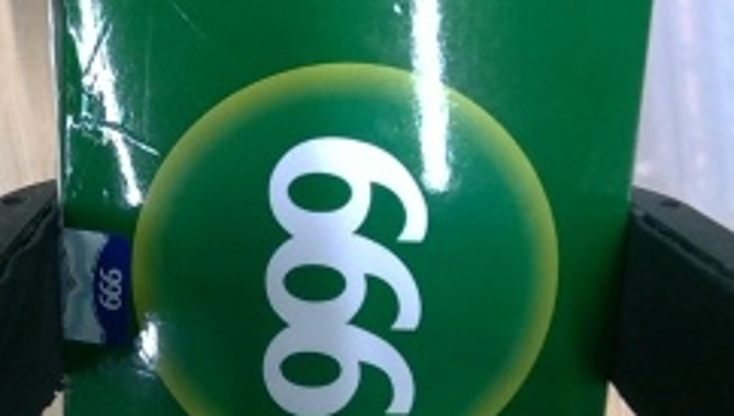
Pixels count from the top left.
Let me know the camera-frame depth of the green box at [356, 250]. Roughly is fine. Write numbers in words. eighty-six millimetres
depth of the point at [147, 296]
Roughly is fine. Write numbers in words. eighty-four millimetres
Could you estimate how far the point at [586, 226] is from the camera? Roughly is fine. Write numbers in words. ninety-one millimetres
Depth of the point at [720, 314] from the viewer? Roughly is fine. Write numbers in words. seventy-seven millimetres
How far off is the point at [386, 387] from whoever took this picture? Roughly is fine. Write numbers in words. ninety millimetres
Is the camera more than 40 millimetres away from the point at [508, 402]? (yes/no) yes
